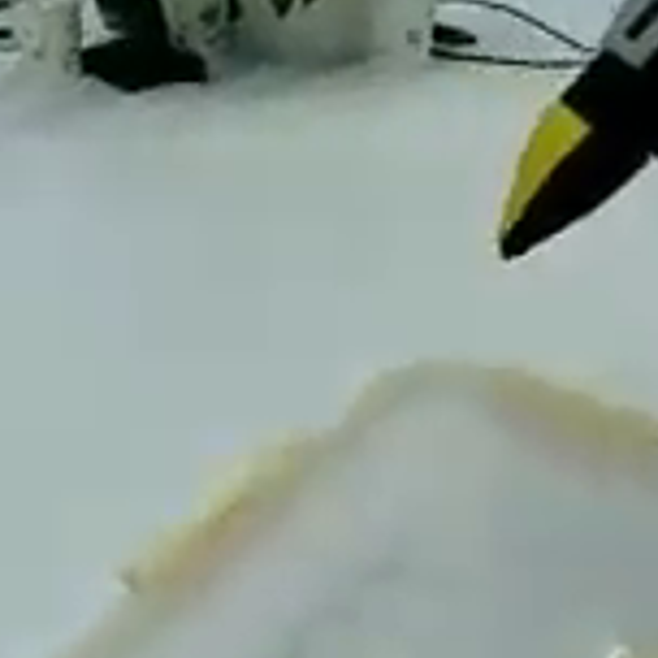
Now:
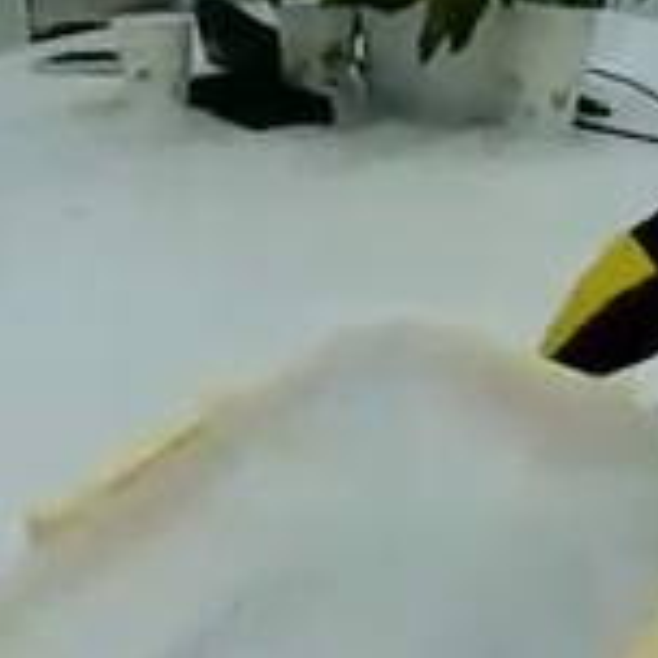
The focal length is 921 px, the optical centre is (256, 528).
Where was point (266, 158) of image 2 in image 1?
[157, 114]
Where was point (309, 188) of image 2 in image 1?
[168, 141]
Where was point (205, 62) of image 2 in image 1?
[103, 30]
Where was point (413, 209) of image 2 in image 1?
[252, 150]
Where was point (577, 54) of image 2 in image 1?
out of view
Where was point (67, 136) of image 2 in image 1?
out of view
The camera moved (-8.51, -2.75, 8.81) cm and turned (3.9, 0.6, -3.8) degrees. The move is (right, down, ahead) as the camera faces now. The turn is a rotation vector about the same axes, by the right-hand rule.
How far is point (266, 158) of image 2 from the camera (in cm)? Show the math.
Match in image 1: (157, 114)
Lens distortion: too large to triangulate
Estimated depth ≈ 59.2 cm
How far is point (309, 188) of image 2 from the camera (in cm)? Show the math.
Match in image 1: (168, 141)
Lens distortion: too large to triangulate
Estimated depth ≈ 54.0 cm
